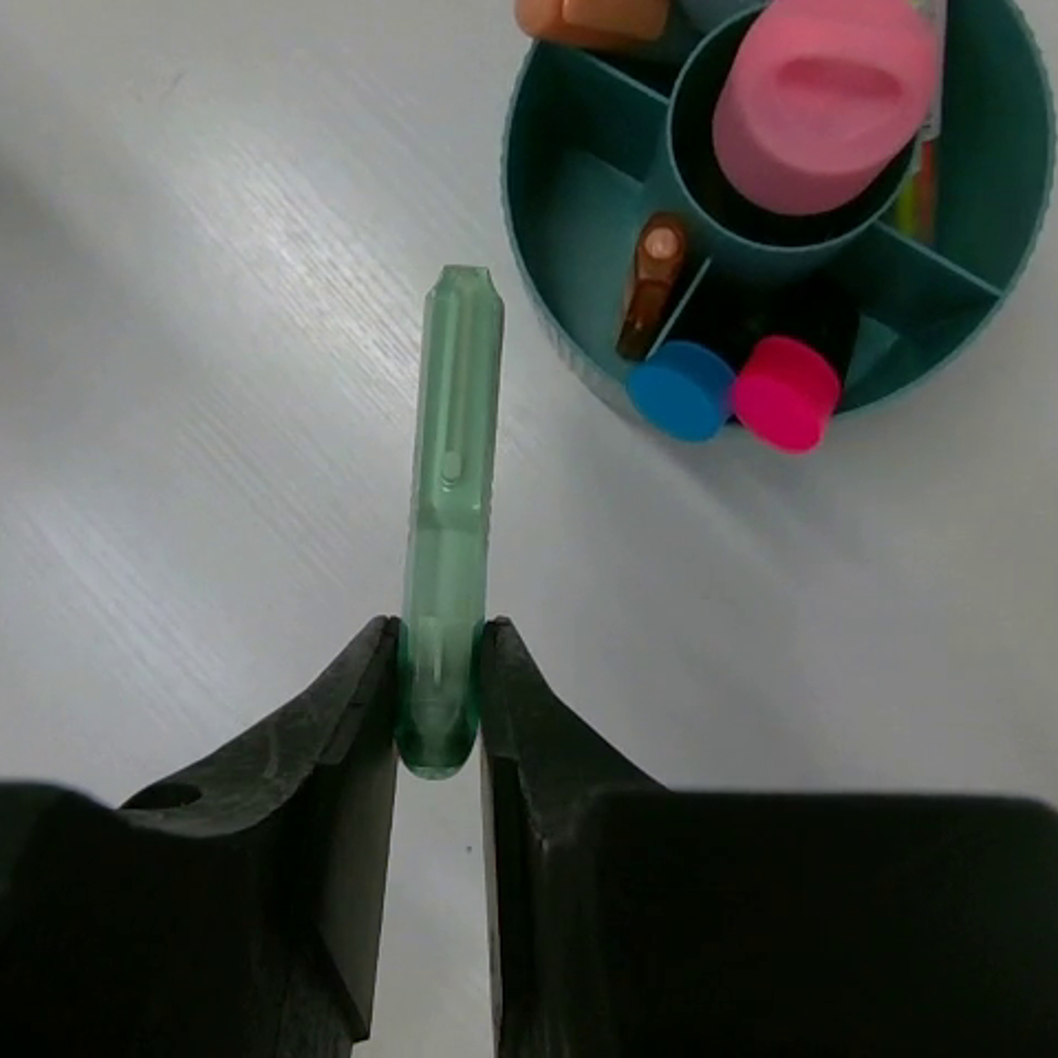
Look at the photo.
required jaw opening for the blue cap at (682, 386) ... 1.0 inches.
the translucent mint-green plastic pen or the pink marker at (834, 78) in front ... The translucent mint-green plastic pen.
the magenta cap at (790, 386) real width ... 1.0 inches.
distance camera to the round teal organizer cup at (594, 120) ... 10.9 inches.
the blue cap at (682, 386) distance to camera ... 8.5 inches.
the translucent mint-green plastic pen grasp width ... 0.5 inches.
